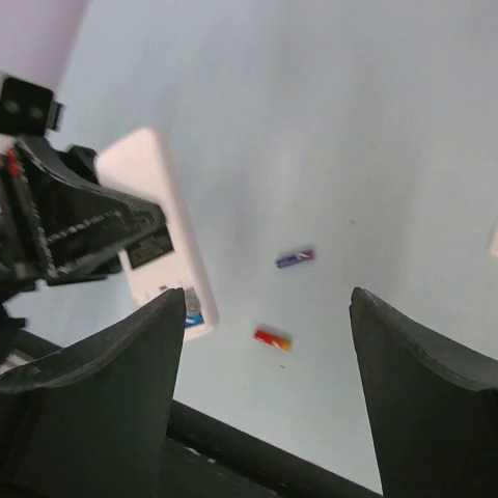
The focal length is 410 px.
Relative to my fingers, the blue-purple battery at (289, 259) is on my right.
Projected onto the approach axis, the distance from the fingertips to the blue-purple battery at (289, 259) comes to 19.3 cm.
